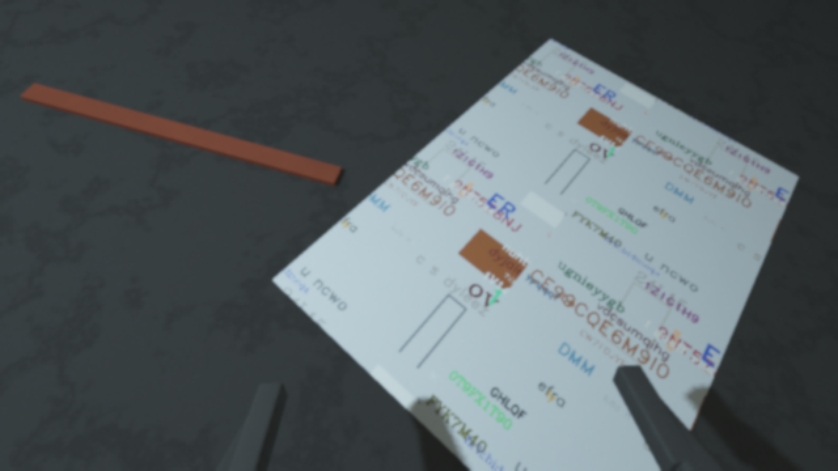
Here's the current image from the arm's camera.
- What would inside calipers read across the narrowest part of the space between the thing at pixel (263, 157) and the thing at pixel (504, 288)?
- 0.021 m
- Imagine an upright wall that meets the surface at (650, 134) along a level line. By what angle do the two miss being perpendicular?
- 0°
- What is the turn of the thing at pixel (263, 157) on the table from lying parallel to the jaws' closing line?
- 18°
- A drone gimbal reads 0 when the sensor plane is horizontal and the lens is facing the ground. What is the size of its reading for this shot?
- 28°
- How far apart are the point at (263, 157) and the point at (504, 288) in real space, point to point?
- 0.169 m
